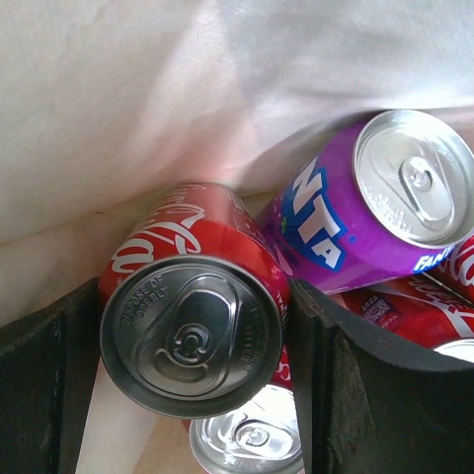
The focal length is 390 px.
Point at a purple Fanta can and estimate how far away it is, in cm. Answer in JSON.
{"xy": [379, 207], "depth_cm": 13.8}
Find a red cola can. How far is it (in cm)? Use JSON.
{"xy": [195, 288], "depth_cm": 10.7}
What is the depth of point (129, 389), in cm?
11.4
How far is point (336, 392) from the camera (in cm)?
8.7
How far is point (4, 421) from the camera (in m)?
0.068
